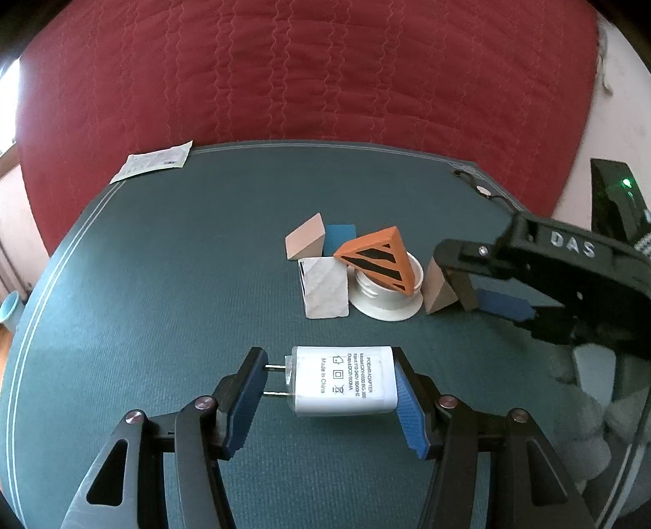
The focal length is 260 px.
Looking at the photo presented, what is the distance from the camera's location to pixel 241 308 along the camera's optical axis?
17.2 cm

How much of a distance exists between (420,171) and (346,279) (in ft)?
1.06

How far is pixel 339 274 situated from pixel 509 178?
0.69m

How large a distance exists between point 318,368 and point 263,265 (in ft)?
0.40

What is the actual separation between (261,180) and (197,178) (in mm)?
94

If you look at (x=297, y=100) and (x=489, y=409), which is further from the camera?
(x=297, y=100)

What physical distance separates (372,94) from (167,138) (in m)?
0.40

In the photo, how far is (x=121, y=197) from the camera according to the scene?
27.8 cm

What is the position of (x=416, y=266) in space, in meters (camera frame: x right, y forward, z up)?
(0.069, 0.187, -0.001)

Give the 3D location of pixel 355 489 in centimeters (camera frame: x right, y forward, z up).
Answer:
(1.5, 9.3, -11.3)

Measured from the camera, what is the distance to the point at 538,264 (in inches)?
3.14

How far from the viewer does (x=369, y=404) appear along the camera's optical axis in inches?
3.75

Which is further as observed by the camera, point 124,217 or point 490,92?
point 490,92

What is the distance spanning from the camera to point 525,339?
0.564 feet

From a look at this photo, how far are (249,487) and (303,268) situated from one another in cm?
13.7

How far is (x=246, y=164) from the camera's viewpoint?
0.35 metres

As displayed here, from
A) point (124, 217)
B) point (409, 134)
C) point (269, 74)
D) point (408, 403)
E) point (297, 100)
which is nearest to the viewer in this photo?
point (408, 403)

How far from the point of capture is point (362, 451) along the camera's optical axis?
4.33 inches

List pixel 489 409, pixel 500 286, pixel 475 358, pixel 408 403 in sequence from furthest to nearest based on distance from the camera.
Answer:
pixel 500 286 > pixel 475 358 > pixel 489 409 > pixel 408 403

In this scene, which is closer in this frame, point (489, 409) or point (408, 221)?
point (489, 409)

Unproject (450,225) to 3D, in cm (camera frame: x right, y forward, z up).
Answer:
(15.3, 28.8, 5.1)

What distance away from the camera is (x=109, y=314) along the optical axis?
149mm

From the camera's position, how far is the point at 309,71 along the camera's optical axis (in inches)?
14.47
